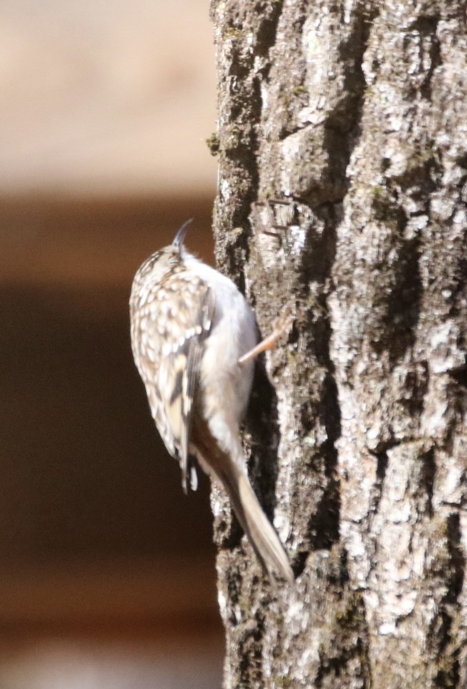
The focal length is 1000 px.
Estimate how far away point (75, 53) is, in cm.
34.1
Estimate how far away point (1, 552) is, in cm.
43.1
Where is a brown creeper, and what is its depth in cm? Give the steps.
Location: (201, 378)
Opposite edges: (162, 249), (270, 574)
Size in pixels = sqrt((270 - 162)^2 + (574 - 249)^2) = 342 px
Physical size ≈ 11.0 cm
Depth = focal length * physical size / size in pixels = 1000 * 11.0 / 342 = 32.2 cm
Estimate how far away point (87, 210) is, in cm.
36.9
